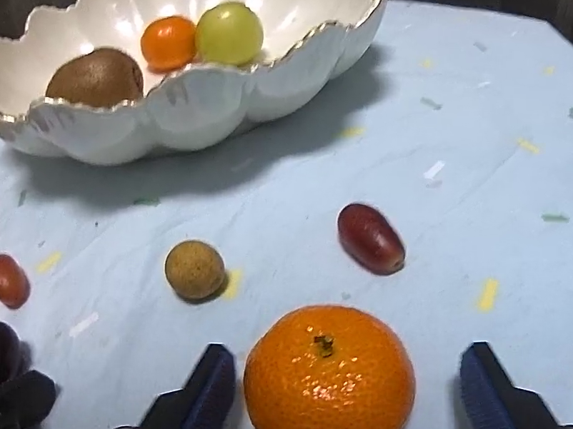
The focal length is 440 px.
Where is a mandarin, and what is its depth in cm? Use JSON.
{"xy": [330, 379], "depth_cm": 10.0}
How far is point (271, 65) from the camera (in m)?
0.17
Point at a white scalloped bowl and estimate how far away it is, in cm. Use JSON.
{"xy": [12, 102], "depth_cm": 21.5}
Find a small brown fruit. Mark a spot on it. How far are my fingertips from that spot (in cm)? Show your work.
Where the fingertips would meet: at (349, 355), depth ≈ 12.9 cm
Small brown fruit: at (195, 270), depth ≈ 15.0 cm
Ahead = object depth − fingertip depth = 15.0 − 12.9 = 2.1 cm
Right of the fingertips ≈ -5.5 cm
Down from the fingertips ≈ -2.4 cm
Distance = √(ahead² + right² + down²) = √(2.1² + (-5.5)² + (-2.4)²) = 6.4 cm
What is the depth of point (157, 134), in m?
0.18
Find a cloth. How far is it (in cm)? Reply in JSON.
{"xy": [556, 240], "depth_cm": 17.5}
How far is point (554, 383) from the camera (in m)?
0.13
